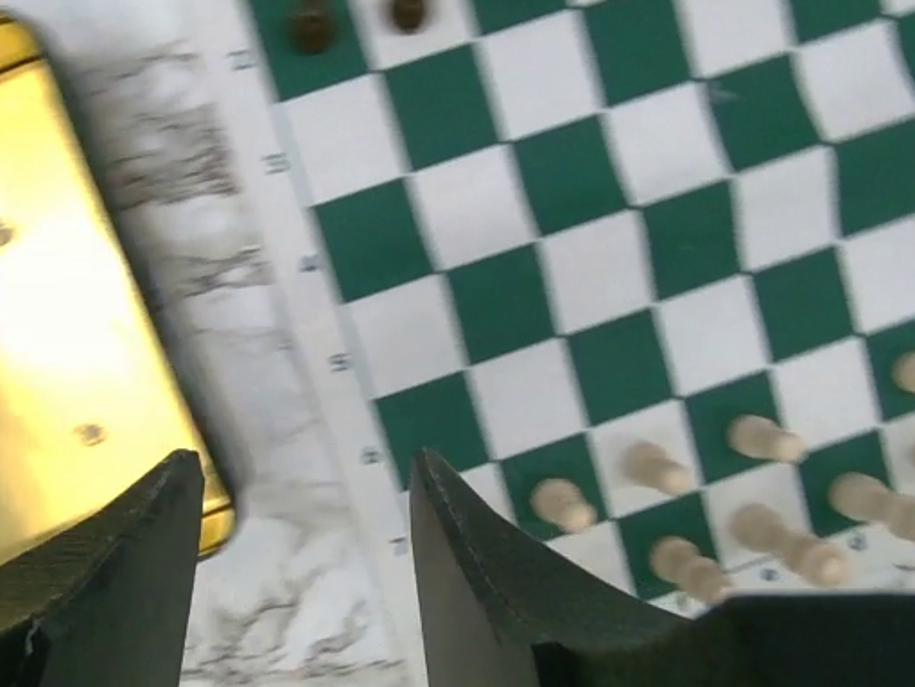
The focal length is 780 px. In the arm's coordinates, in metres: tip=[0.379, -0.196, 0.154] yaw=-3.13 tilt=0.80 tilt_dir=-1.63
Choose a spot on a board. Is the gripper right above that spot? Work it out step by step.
Board: at (686, 187)
Where the gripper would land: (293, 393)
Gap right in the image ≈ 0.143 m
Gap up in the image ≈ 0.075 m
Image right, in the arm's axes = (cos(yaw), sin(yaw)) = (cos(-3.13), sin(-3.13)) = (-1.000, -0.012)
Image up, in the arm's axes = (-sin(yaw), cos(yaw)) = (0.012, -1.000)
Move = gap right × image right + gap up × image up = 0.143 × (-1.000, -0.012) + 0.075 × (0.012, -1.000) = (-0.142, -0.077) m
New position = tip + move = (0.379, -0.196) + (-0.142, -0.077) = (0.237, -0.273) m
Distance to move = √((-0.142)² + (-0.077)²) = 0.162 m
Lined up (within 0.02 m)? 0.162 ≥ 0.02, so no
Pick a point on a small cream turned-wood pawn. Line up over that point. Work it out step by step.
Small cream turned-wood pawn: at (813, 556)
Where the gripper would land: (293, 393)
Gap right in the image ≈ 0.172 m
Gap up in the image ≈ -0.052 m
Image right, in the arm's axes = (cos(yaw), sin(yaw)) = (cos(-3.13), sin(-3.13)) = (-1.000, -0.012)
Image up, in the arm's axes = (-sin(yaw), cos(yaw)) = (0.012, -1.000)
Move = gap right × image right + gap up × image up = 0.172 × (-1.000, -0.012) + (-0.052) × (0.012, -1.000) = (-0.173, 0.050) m
New position = tip + move = (0.379, -0.196) + (-0.173, 0.050) = (0.206, -0.146) m
Distance to move = √((-0.173)² + 0.050²) = 0.180 m
Lined up before the move (within 0.02 m)? 0.180 ≥ 0.02, so no
